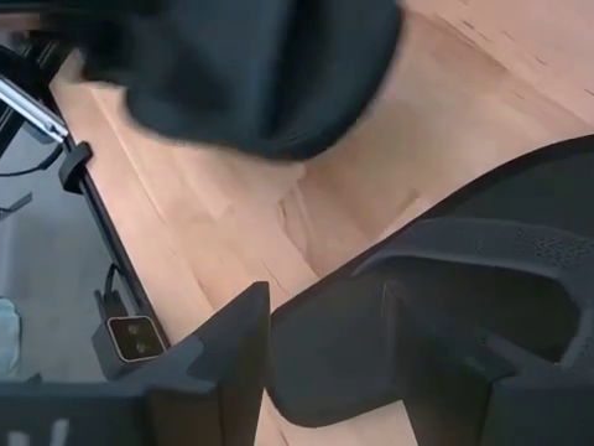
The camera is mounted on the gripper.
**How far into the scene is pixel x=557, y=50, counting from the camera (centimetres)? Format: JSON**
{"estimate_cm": 24.0}

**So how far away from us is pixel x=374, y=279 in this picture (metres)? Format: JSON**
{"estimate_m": 0.253}

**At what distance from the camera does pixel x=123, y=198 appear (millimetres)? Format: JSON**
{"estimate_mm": 426}

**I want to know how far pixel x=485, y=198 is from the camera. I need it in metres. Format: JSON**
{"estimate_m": 0.229}

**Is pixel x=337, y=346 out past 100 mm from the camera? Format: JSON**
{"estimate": true}

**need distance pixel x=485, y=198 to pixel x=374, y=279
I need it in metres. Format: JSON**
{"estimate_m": 0.081}

